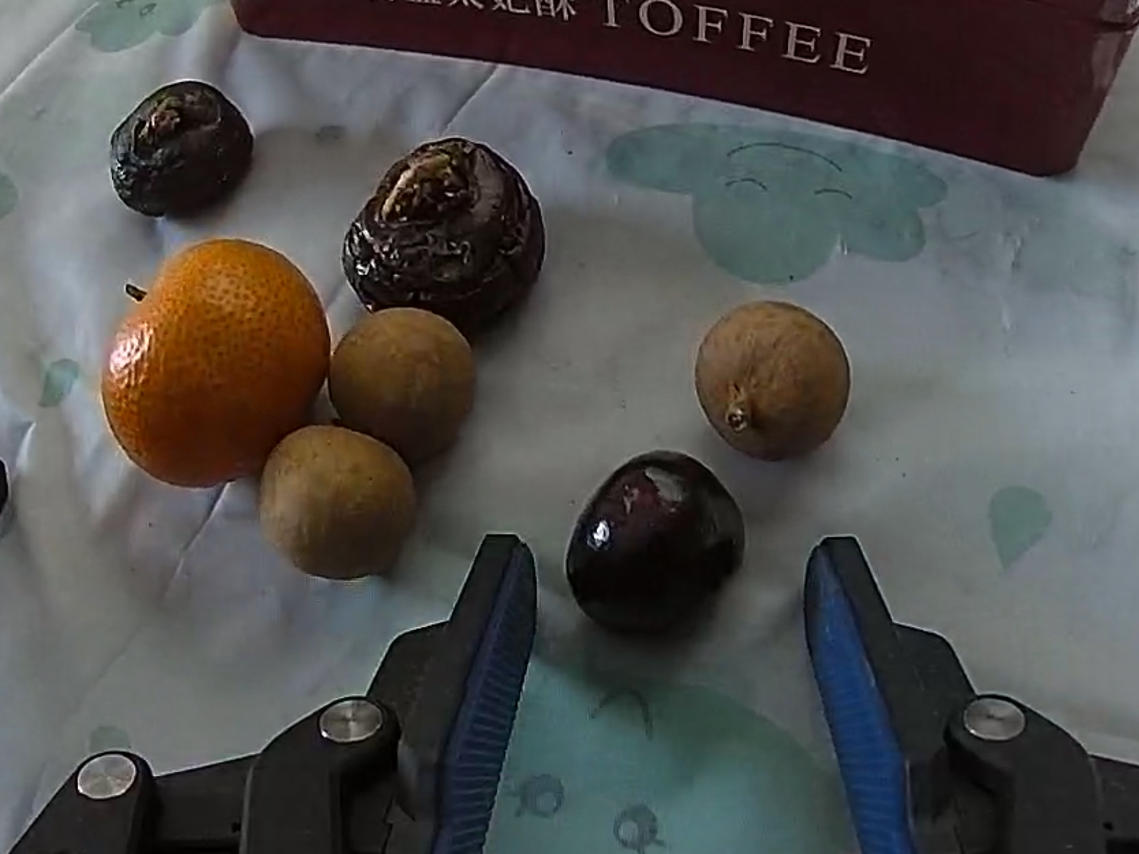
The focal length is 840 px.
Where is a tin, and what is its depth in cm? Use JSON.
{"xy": [660, 41], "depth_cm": 17.8}
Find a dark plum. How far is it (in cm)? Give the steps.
Pixel: (656, 543)
Edge pixels: (593, 621), (712, 473)
Span in pixels = sqrt((712 - 593)**2 + (621 - 473)**2) = 190 px
Physical span ~ 2.7 cm
Distance = focal length * physical span / span in pixels = 840 * 2.7 / 190 = 11.9 cm
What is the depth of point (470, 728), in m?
0.08
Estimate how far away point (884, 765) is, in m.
0.07
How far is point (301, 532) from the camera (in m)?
0.11
